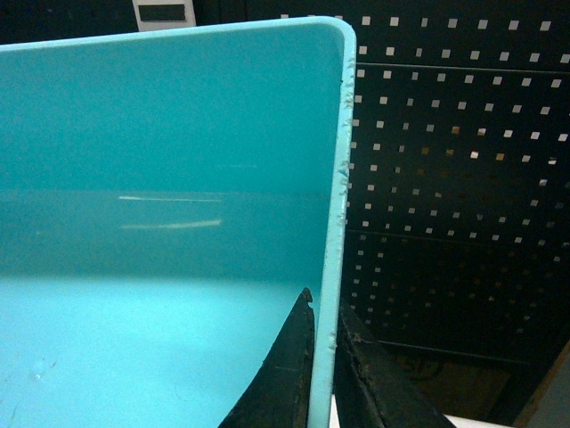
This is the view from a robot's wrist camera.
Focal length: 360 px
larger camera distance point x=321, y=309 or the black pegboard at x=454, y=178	the black pegboard at x=454, y=178
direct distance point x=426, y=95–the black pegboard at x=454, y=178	141 millimeters
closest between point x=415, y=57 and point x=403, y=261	point x=415, y=57
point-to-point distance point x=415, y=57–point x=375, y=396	500 millimeters
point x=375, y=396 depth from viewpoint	64 millimeters
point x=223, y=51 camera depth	113 millimeters
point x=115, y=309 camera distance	185 millimeters
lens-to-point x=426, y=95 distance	488 millimeters
